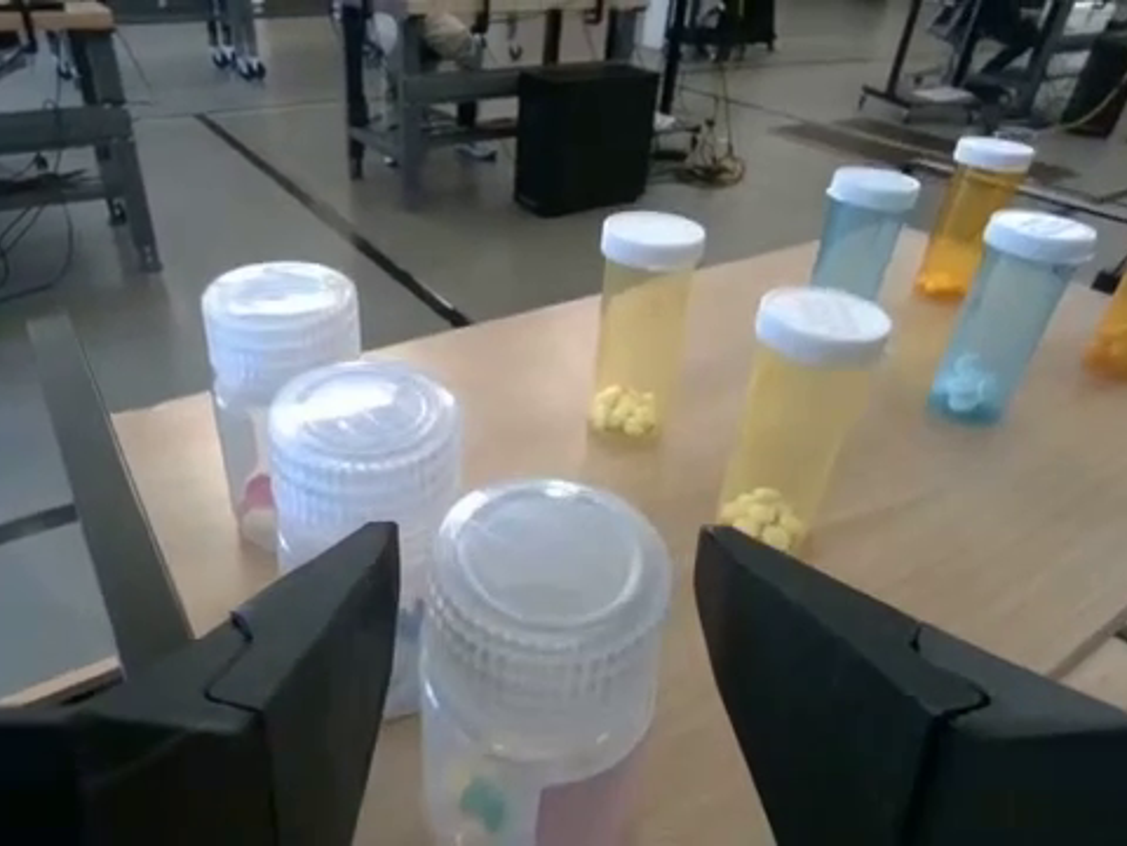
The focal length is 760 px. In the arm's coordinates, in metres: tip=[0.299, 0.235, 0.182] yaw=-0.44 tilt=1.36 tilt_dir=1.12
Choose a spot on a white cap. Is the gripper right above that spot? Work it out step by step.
White cap: at (653, 243)
Spot straight below the gripper: (540, 769)
Offset right in the picture ≈ 0.029 m
Offset up in the picture ≈ 0.104 m
Picture right, in the arm's axes = (cos(yaw), sin(yaw)) = (cos(-0.44), sin(-0.44)) = (0.905, -0.426)
Picture up, in the arm's axes = (-sin(yaw), cos(yaw)) = (0.426, 0.905)
Move = offset right * picture right + offset up * picture up = 0.029 * (0.905, -0.426) + 0.104 * (0.426, 0.905) = (0.071, 0.082) m
Goal = tip + move = (0.299, 0.235) + (0.071, 0.082) = (0.370, 0.317) m
Distance to move = sqrt(0.071^2 + 0.082^2) = 0.108 m
Lined up (within 0.02 m)? 0.108 >= 0.02, so no
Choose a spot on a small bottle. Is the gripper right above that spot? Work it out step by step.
Small bottle: at (1038, 245)
Spot straight below the gripper: (540, 769)
Offset right in the picture ≈ 0.141 m
Offset up in the picture ≈ 0.123 m
Picture right, in the arm's axes = (cos(yaw), sin(yaw)) = (cos(-0.44), sin(-0.44)) = (0.905, -0.426)
Picture up, in the arm's axes = (-sin(yaw), cos(yaw)) = (0.426, 0.905)
Move = offset right * picture right + offset up * picture up = 0.141 * (0.905, -0.426) + 0.123 * (0.426, 0.905) = (0.180, 0.051) m
Goal = tip + move = (0.299, 0.235) + (0.180, 0.051) = (0.479, 0.286) m
Distance to move = sqrt(0.180^2 + 0.051^2) = 0.187 m
Lined up (within 0.02 m)? 0.187 >= 0.02, so no
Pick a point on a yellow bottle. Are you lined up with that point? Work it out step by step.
Yellow bottle: at (991, 160)
Spot straight below the gripper: (540, 769)
Offset right in the picture ≈ 0.181 m
Offset up in the picture ≈ 0.218 m
Picture right, in the arm's axes = (cos(yaw), sin(yaw)) = (cos(-0.44), sin(-0.44)) = (0.905, -0.426)
Picture up, in the arm's axes = (-sin(yaw), cos(yaw)) = (0.426, 0.905)
Move = offset right * picture right + offset up * picture up = 0.181 * (0.905, -0.426) + 0.218 * (0.426, 0.905) = (0.257, 0.120) m
Goal = tip + move = (0.299, 0.235) + (0.257, 0.120) = (0.556, 0.355) m
Distance to move = sqrt(0.257^2 + 0.120^2) = 0.284 m
Lined up (within 0.02 m)? 0.284 >= 0.02, so no
